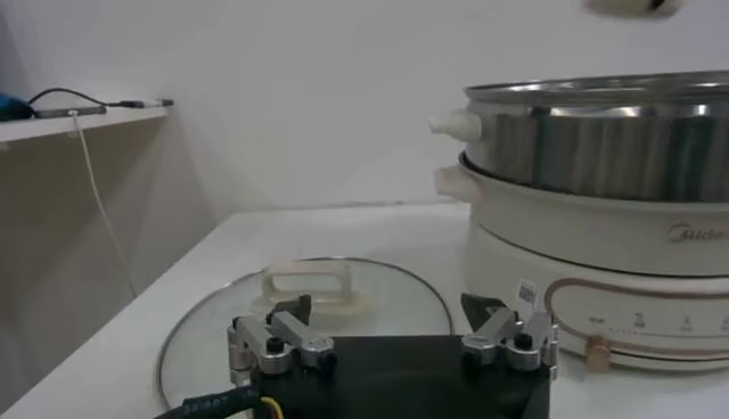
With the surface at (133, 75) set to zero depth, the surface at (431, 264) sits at -19.1 centimeters.
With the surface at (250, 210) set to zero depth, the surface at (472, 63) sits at -12.2 centimeters.
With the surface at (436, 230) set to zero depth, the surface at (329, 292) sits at -23.1 centimeters.
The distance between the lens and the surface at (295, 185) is 73.8 centimeters.
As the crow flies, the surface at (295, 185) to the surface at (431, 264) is 35.1 centimeters.
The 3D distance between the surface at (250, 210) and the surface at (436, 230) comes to 38.6 centimeters.
